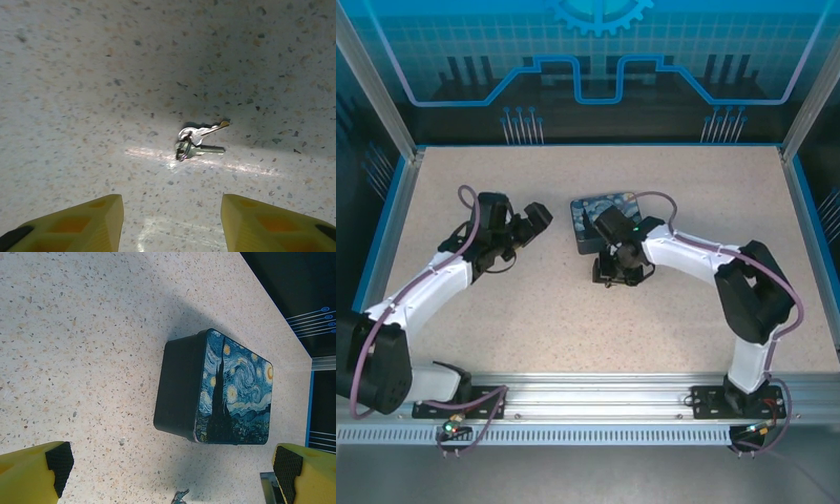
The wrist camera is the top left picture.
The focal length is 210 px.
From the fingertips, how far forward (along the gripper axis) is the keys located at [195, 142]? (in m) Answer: That'd be 0.04 meters.
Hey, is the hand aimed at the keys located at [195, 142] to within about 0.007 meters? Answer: Nope.
